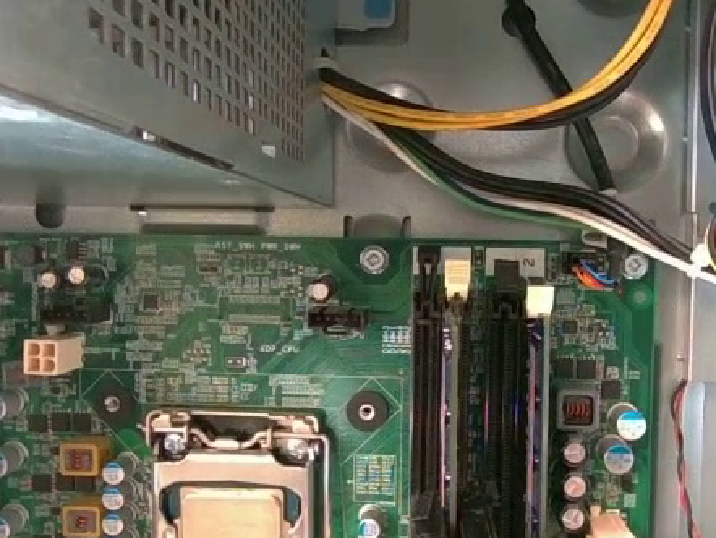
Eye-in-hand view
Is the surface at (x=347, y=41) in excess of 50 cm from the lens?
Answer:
No.
